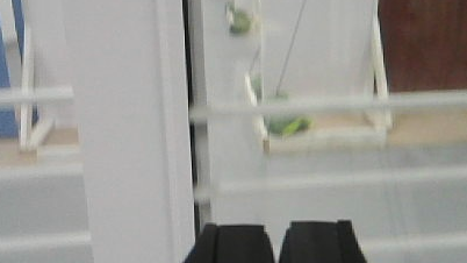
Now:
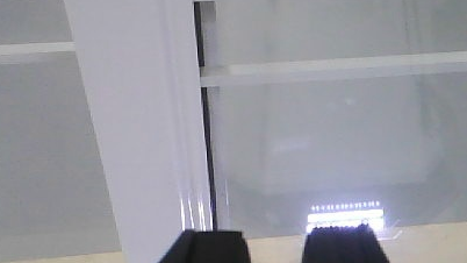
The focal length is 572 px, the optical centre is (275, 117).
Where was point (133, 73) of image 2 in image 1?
out of view
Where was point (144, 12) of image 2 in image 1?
[155, 212]
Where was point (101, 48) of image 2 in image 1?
[116, 243]
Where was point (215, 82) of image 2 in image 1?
out of view
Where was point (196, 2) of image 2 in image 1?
[199, 202]
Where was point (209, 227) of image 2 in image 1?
out of view
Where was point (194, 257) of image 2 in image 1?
on the gripper
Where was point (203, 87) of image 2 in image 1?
out of view
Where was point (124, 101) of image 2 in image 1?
out of view
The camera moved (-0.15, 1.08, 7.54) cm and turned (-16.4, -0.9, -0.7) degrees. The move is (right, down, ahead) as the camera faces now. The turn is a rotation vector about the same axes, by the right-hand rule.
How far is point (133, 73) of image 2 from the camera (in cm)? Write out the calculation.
Same point in image 1: out of view, so can't triangulate
Depth by eye ≈ 38.9 cm
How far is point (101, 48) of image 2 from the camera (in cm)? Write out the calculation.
Same point in image 1: (116, 243)
Lens distortion: small
Corrected for the turn = (116, 243) rotated by (16.4, 0.9, 0.7) degrees = (128, 75)
Parallax in x = 128 - 101 = 27 px
Pixels from centre = 128 - 275 = -147 px
Depth = (focal length × move right - pixels from centre × move ahead) / parallax = (572 × (-0.15) - (-147) × 7.54) / 27 = (-85.8 - (-1108.38)) / 27 = 1022.58 / 27 = 37.9 cm
